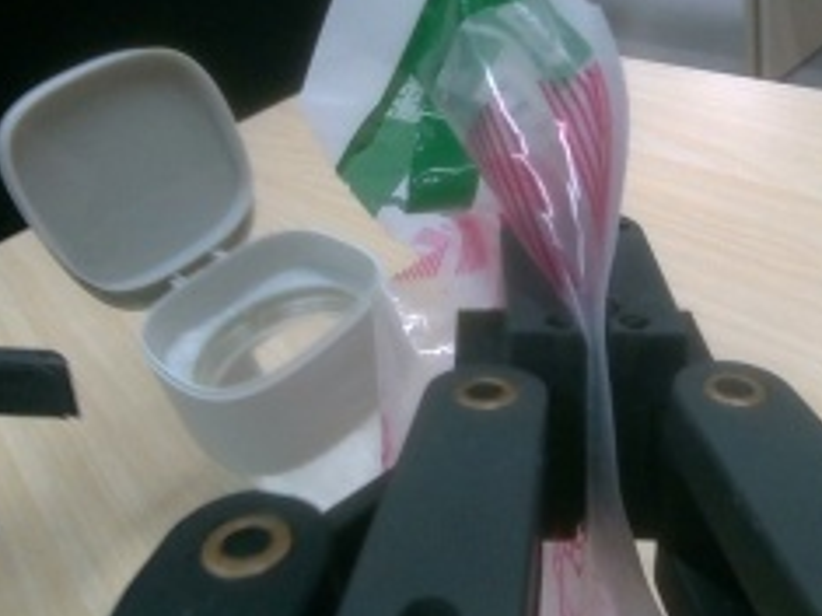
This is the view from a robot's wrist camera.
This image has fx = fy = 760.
1. Give your best guess for how wide the lid is.
7.6 cm
2. Guess how far the lid is from the lens.
25.6 cm
